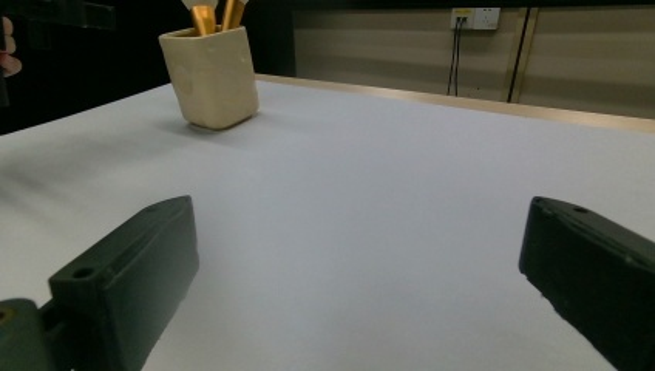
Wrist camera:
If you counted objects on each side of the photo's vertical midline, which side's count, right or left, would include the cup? left
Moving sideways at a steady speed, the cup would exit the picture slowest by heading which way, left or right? right
